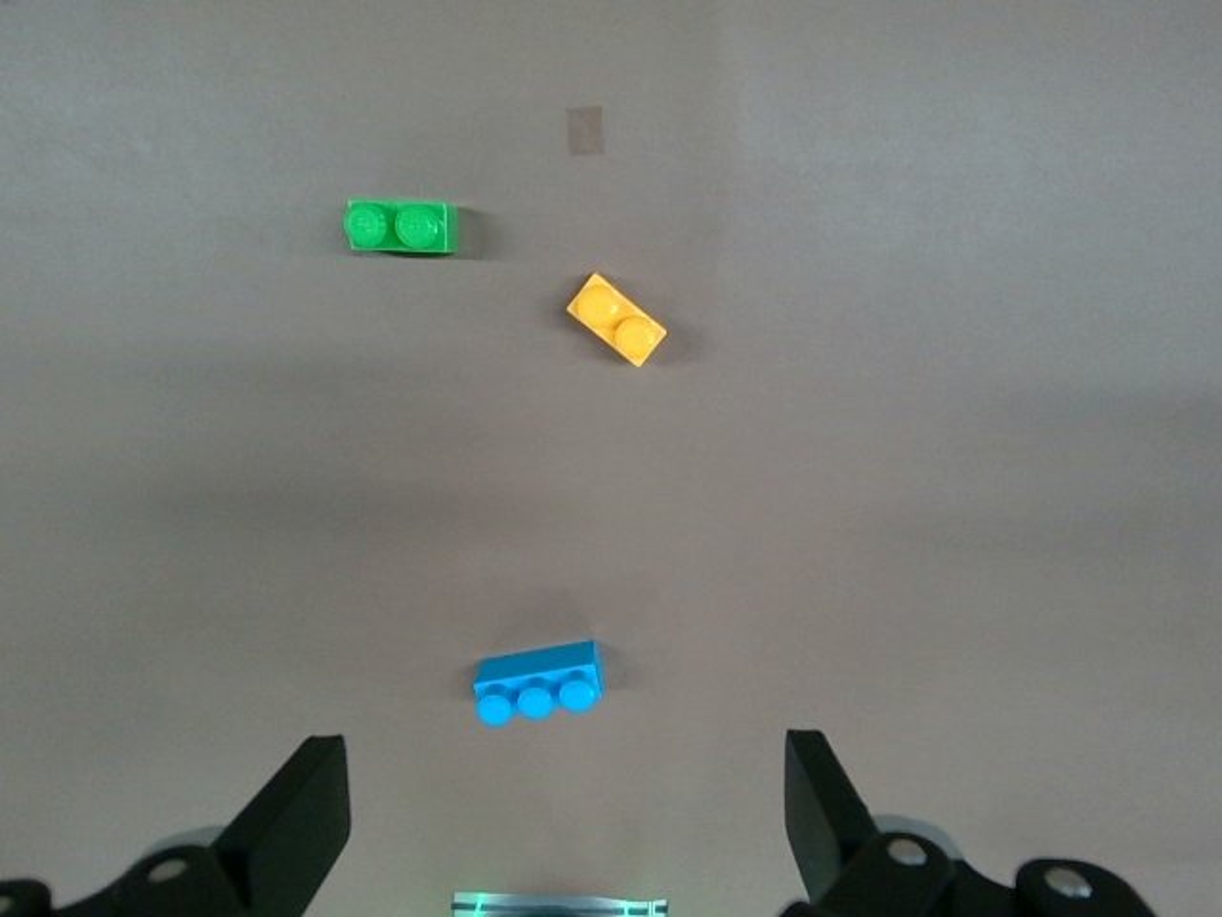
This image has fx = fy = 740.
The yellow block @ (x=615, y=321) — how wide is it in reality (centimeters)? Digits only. 3.2
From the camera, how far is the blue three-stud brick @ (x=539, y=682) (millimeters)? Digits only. 552
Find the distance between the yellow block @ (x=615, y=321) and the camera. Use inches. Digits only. 19.4
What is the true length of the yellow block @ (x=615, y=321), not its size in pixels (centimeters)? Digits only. 6.4
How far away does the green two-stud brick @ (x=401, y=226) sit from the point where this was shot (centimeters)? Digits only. 46.3
